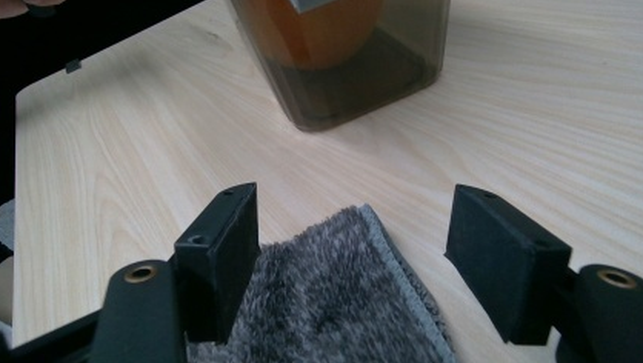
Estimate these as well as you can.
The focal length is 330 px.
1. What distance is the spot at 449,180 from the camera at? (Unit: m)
0.190 m
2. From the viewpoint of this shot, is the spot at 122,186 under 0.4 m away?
Yes
